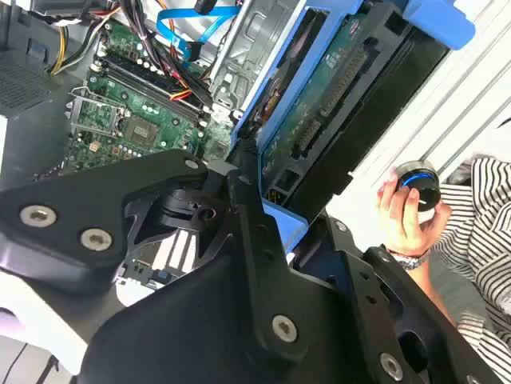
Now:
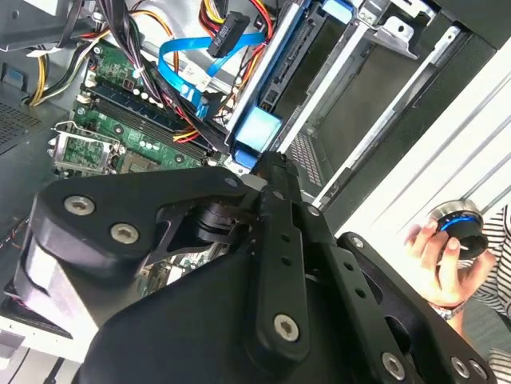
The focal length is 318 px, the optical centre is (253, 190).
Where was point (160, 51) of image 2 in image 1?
[158, 18]
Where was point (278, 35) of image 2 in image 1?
[246, 3]
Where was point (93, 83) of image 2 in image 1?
[104, 53]
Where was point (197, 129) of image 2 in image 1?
[190, 88]
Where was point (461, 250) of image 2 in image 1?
[421, 204]
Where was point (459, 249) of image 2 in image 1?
[418, 200]
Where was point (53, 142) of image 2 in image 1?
[69, 105]
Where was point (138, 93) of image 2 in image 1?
[141, 62]
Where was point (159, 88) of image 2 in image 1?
[158, 54]
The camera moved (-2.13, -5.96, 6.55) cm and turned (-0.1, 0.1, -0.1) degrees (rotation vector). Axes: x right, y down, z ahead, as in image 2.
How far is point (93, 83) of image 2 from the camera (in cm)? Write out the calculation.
Match in image 1: (104, 53)
Lens distortion: small
With the camera's turn undone = (104, 53) rotated by (0.1, -0.1, 0.1) degrees = (103, 52)
Shift in y = 52 - 83 = -31 px
Pixels from centre = 52 - 190 = -138 px
Depth = (focal length * move down - pixels from centre * move ahead) / shift = (318 * (-5.96) - (-138) * 6.55) / (-31) = (-1895.28 - (-903.9)) / (-31) = -991.38 / (-31) = 32.0 cm
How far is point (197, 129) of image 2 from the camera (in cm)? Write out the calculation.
Match in image 1: (190, 88)
Lens distortion: small
With the camera's turn undone = (190, 88) rotated by (0.1, -0.1, 0.1) degrees = (190, 87)
Shift in y = 87 - 129 = -42 px
Pixels from centre = 87 - 190 = -103 px
Depth = (focal length * move down - pixels from centre * move ahead) / shift = (318 * (-5.96) - (-103) * 6.55) / (-42) = (-1895.28 - (-674.65)) / (-42) = -1220.63 / (-42) = 29.1 cm
